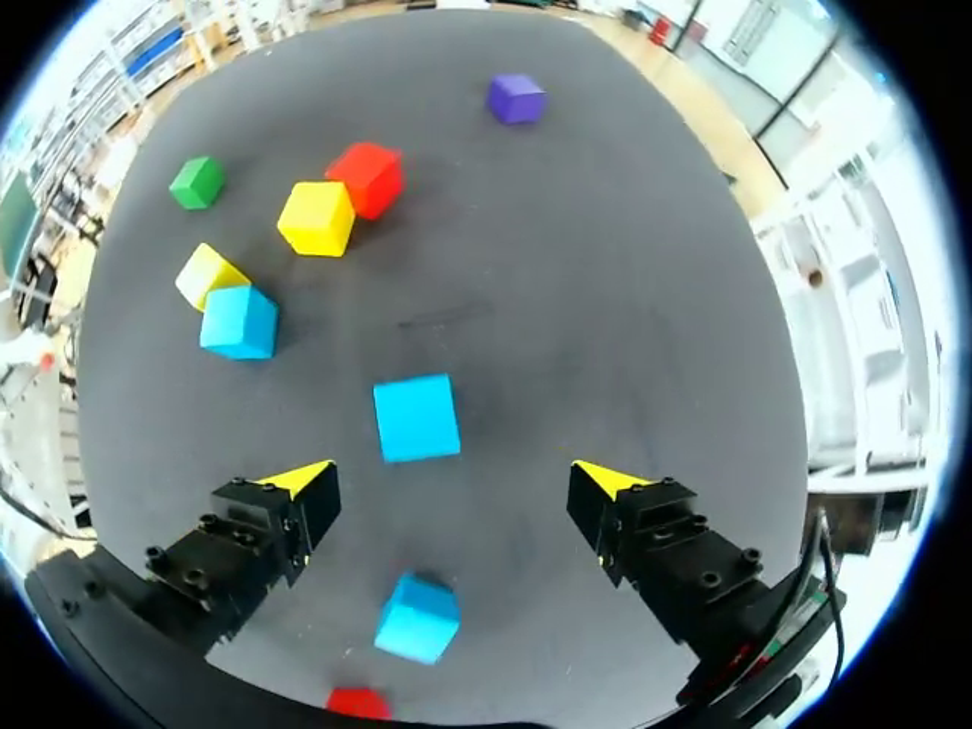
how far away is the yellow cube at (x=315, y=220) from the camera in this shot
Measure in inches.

5.3in.

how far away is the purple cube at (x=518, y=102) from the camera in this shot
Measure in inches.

6.9in.

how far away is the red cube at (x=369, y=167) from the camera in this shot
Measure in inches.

5.6in.

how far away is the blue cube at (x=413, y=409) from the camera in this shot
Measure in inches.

4.7in.

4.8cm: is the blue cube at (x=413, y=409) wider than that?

No.

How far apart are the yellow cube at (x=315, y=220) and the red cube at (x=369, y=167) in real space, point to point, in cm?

4.1cm.

